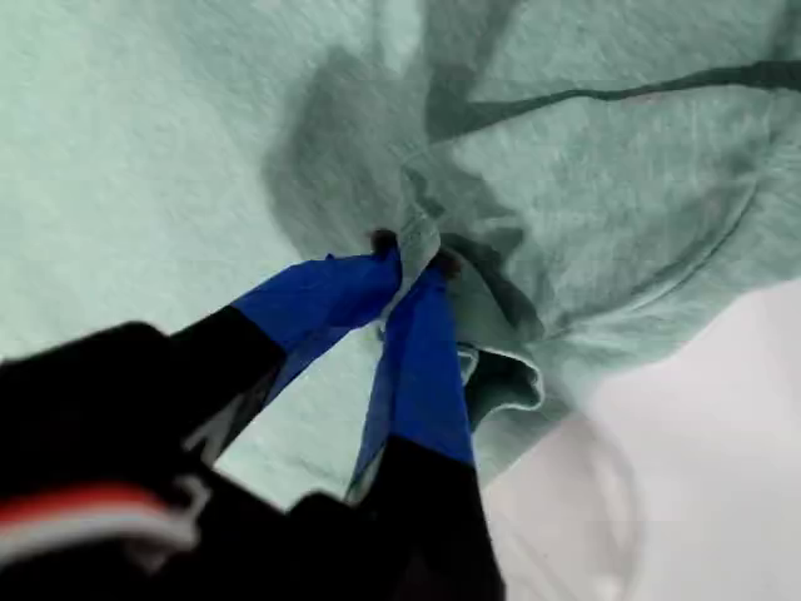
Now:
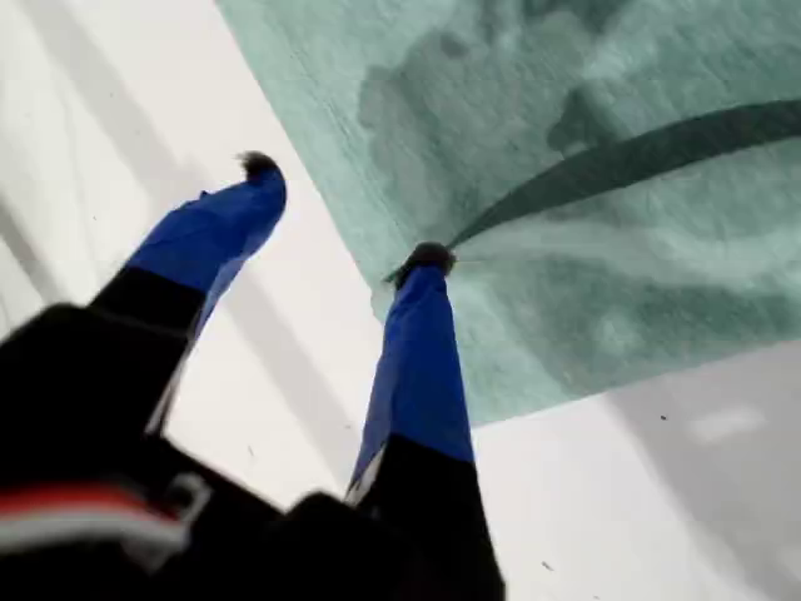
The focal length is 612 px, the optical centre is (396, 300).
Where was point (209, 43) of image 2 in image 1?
out of view
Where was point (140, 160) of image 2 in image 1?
out of view
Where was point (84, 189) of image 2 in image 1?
out of view
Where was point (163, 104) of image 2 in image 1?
out of view
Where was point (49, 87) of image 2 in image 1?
out of view
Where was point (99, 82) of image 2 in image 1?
out of view
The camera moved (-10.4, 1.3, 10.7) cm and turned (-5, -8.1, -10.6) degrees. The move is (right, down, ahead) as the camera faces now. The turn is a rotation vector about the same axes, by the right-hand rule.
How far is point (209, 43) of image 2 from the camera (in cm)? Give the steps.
Same point in image 1: out of view, so can't triangulate
Estimated depth ≈ 21.2 cm
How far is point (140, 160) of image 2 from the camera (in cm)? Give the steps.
Same point in image 1: out of view, so can't triangulate
Estimated depth ≈ 26.2 cm
